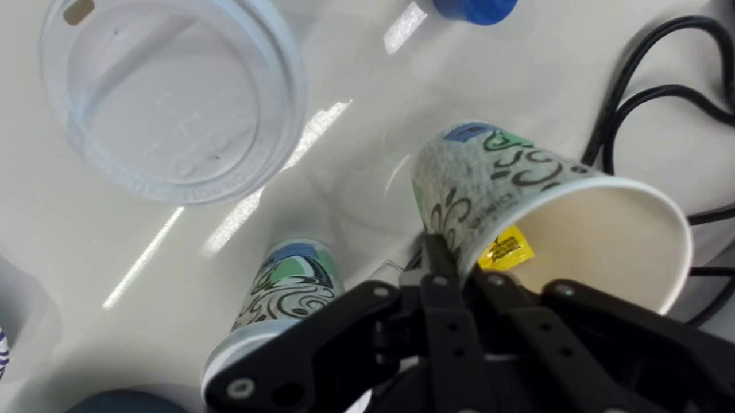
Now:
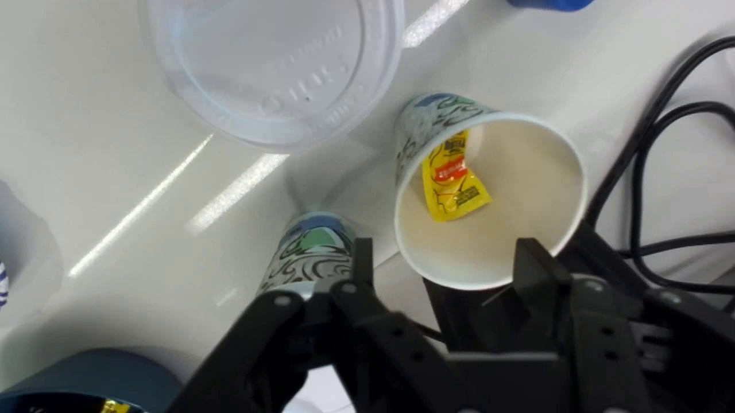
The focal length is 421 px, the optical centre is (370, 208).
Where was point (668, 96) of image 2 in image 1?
[624, 84]
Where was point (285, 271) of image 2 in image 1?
[252, 308]
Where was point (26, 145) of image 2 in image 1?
[8, 211]
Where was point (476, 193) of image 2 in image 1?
moved
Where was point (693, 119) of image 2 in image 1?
[656, 102]
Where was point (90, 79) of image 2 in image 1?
[56, 144]
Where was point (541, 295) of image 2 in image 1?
on the gripper
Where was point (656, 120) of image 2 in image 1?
[616, 109]
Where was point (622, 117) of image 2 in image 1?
[581, 110]
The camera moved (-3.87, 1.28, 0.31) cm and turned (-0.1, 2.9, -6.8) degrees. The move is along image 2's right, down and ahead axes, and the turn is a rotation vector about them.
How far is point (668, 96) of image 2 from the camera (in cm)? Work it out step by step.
In image 1: (624, 84)
Lens distortion: small
Without the rotation = (624, 84) rotated by (0.1, -2.9, 6.8) degrees = (608, 116)
Parallax in x = 608 − 668 = -60 px
Pixels from centre = 608 − 370 = 238 px
Depth = (focal length × move right − pixels from centre × move ahead) / parallax = (421 × (-3.87) − 238 × 0.31) / (-60) = (-1629.27 − 73.78) / (-60) = -1703.05 / (-60) = 28.4 cm
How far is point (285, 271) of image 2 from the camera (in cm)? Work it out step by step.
In image 1: (252, 308)
Lens distortion: small
Without the rotation = (252, 308) rotated by (0.1, -2.9, 6.8) degrees = (218, 293)
Parallax in x = 218 − 285 = -67 px
Pixels from centre = 218 − 370 = -152 px
Depth = (focal length × move right − pixels from centre × move ahead) / parallax = (421 × (-3.87) − (-152) × 0.31) / (-67) = (-1629.27 − (-47.12)) / (-67) = -1582.15 / (-67) = 23.6 cm
